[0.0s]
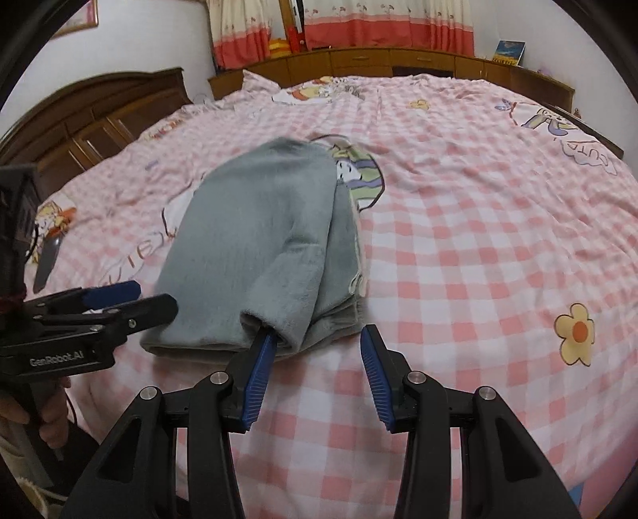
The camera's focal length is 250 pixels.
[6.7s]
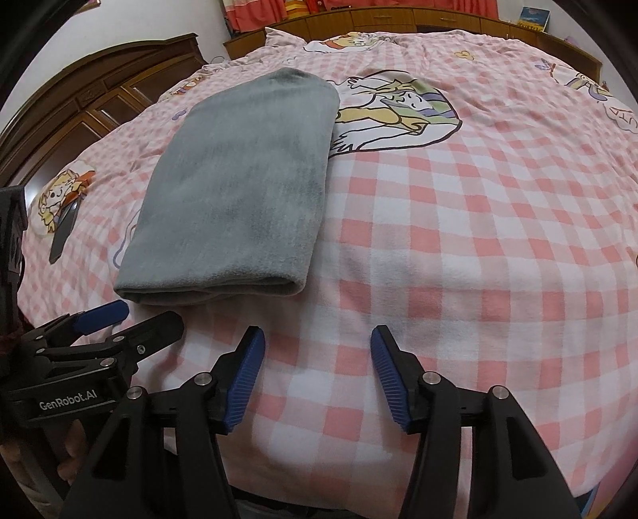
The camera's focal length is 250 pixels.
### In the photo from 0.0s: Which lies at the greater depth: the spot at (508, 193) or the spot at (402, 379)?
spot at (508, 193)

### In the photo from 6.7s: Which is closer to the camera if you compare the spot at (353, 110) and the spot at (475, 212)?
spot at (475, 212)

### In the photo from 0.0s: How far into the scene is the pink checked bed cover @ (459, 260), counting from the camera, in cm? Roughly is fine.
18

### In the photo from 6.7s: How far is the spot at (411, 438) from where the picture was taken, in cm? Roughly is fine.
8

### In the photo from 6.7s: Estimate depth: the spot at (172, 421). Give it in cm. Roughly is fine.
6

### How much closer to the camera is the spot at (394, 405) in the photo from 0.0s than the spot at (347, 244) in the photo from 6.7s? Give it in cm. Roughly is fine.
5

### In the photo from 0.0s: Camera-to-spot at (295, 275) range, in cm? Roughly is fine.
13

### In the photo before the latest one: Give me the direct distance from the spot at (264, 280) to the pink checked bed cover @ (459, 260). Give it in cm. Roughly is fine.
15

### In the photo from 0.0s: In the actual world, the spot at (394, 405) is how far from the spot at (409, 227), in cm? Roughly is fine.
18

